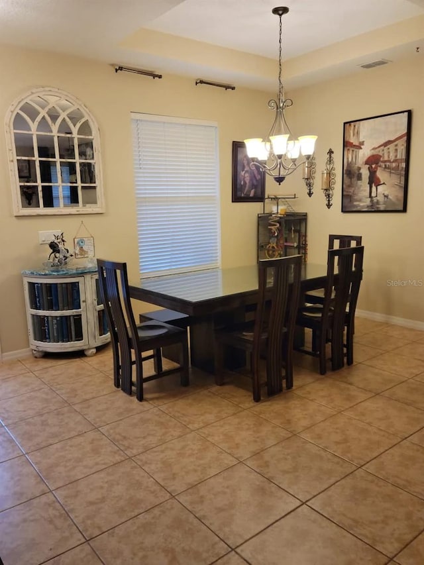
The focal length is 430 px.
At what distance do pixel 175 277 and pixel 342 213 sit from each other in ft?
7.99

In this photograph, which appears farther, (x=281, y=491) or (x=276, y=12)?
(x=276, y=12)

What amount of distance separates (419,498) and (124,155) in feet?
12.3

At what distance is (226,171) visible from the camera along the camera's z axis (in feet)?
17.0

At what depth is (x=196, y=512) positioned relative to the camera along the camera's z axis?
190 cm

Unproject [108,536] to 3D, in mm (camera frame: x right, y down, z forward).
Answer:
(-425, 1049, 1774)

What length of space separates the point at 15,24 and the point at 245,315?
2803mm

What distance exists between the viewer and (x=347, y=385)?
321 centimetres

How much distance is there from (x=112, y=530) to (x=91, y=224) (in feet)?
9.68

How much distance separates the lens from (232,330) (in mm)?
3154

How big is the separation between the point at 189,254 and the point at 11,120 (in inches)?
88.8

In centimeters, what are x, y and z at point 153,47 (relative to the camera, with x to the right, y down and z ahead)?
(-54, -215, 393)

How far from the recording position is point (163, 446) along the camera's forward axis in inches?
95.9

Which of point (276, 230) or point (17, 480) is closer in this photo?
point (17, 480)

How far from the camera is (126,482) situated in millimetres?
2125

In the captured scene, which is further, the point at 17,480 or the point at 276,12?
the point at 276,12

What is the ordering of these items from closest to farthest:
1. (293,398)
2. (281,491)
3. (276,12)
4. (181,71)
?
(281,491)
(293,398)
(276,12)
(181,71)

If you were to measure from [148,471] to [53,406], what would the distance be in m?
1.10

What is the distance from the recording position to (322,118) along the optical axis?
5117mm

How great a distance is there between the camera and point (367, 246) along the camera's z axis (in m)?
4.87

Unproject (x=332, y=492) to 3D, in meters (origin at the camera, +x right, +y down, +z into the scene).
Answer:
(0.56, 0.98, 2.02)

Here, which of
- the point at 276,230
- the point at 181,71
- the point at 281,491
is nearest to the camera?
the point at 281,491

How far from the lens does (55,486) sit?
211 cm
